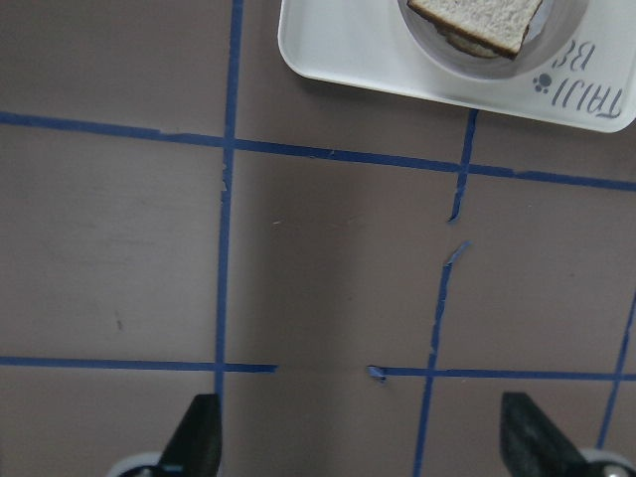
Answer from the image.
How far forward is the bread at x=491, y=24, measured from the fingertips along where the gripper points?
Estimated 25.1 cm.
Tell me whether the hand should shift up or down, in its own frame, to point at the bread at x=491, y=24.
Move up.
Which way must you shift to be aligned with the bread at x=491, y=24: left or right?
Right, that's it.
